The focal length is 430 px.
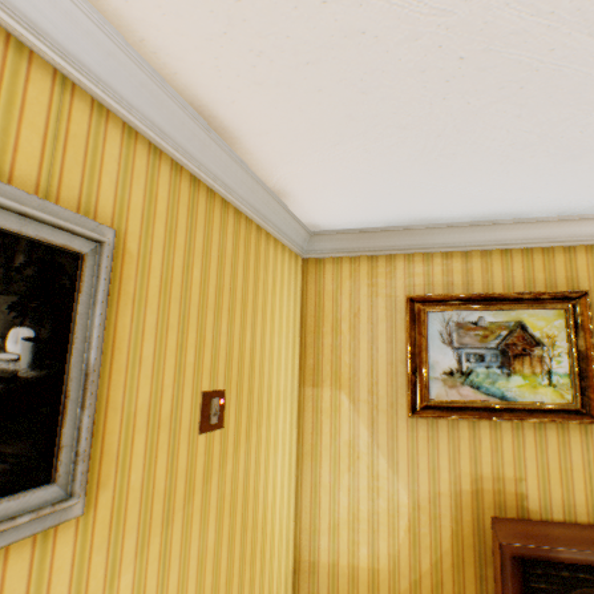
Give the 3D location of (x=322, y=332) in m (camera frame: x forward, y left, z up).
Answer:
(3.76, -0.24, -0.31)

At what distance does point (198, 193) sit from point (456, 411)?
8.13 feet

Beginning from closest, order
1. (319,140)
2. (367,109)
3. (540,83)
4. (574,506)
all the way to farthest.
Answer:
(540,83) → (367,109) → (319,140) → (574,506)

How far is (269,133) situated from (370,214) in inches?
53.2

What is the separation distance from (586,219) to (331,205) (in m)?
2.01

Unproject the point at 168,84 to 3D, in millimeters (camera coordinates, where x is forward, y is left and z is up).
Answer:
(1884, 542, 918)

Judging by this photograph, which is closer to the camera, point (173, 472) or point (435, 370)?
point (173, 472)

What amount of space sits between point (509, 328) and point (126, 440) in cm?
278

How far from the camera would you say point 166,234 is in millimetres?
2065

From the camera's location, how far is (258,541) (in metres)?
2.93

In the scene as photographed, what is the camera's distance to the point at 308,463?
362 cm

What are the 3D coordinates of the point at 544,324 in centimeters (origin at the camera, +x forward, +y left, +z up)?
(314, -195, -22)

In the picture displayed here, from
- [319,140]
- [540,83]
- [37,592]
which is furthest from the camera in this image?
[319,140]

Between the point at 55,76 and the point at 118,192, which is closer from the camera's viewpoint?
the point at 55,76

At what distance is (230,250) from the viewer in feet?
8.68

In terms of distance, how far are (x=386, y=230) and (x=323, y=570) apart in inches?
111

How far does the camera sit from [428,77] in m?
1.73

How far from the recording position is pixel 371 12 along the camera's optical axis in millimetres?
1431

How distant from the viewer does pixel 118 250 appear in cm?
178

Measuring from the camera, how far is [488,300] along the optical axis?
3301 millimetres

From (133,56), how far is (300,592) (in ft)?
12.4

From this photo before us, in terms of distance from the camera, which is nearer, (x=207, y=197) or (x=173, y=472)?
(x=173, y=472)

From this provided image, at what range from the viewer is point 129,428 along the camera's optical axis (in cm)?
182
